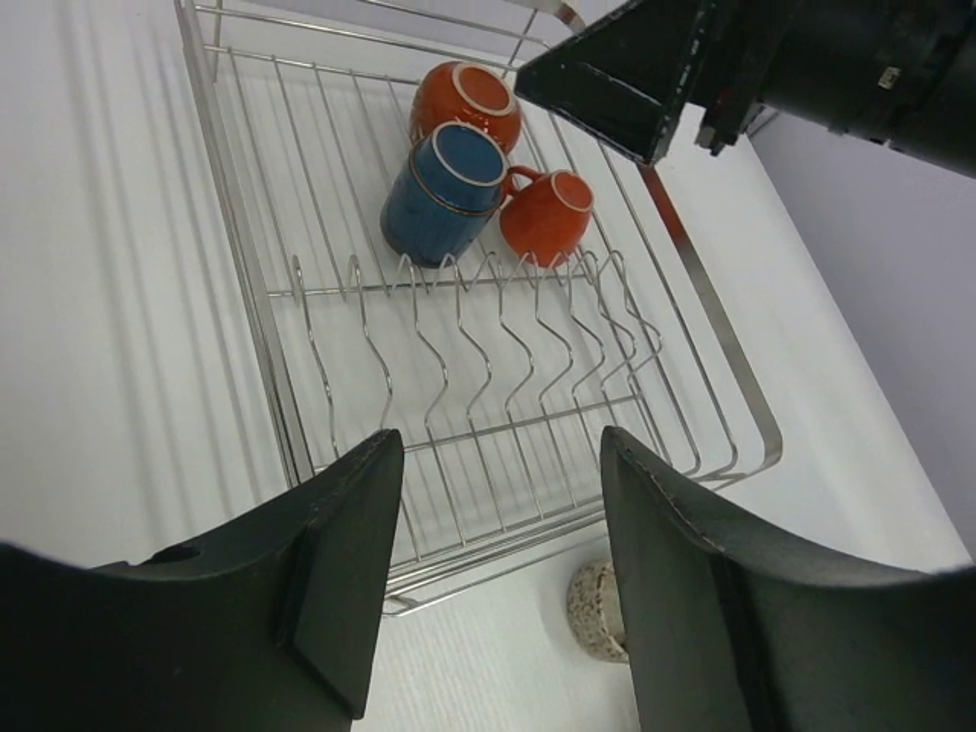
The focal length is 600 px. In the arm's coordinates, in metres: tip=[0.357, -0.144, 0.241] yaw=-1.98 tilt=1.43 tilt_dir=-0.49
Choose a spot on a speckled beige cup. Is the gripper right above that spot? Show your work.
Speckled beige cup: at (590, 598)
Where the gripper would land: (305, 587)
Gap right in the picture ~ 0.178 m
Gap up in the picture ~ 0.007 m
Picture right, in the arm's axes = (cos(yaw), sin(yaw)) = (cos(-1.98), sin(-1.98)) = (-0.398, -0.917)
Picture up, in the arm's axes = (-sin(yaw), cos(yaw)) = (0.917, -0.398)
Move = gap right * picture right + gap up * picture up = 0.178 * (-0.398, -0.917) + 0.007 * (0.917, -0.398) = (-0.064, -0.166) m
New position = tip + move = (0.357, -0.144) + (-0.064, -0.166) = (0.293, -0.310) m
Distance to move = sqrt((-0.064)**2 + (-0.166)**2) = 0.178 m
Lined up (within 0.02 m)? 0.178 >= 0.02, so no
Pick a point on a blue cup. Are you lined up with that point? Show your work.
Blue cup: at (449, 189)
Where the gripper would land: (305, 587)
Gap right in the picture ~ 0.026 m
Gap up in the picture ~ 0.213 m
Picture right, in the arm's axes = (cos(yaw), sin(yaw)) = (cos(-1.98), sin(-1.98)) = (-0.398, -0.917)
Picture up, in the arm's axes = (-sin(yaw), cos(yaw)) = (0.917, -0.398)
Move = gap right * picture right + gap up * picture up = 0.026 * (-0.398, -0.917) + 0.213 * (0.917, -0.398) = (0.185, -0.109) m
New position = tip + move = (0.357, -0.144) + (0.185, -0.109) = (0.542, -0.253) m
Distance to move = sqrt(0.185**2 + (-0.109)**2) = 0.215 m
Lined up (within 0.02 m)? 0.215 >= 0.02, so no
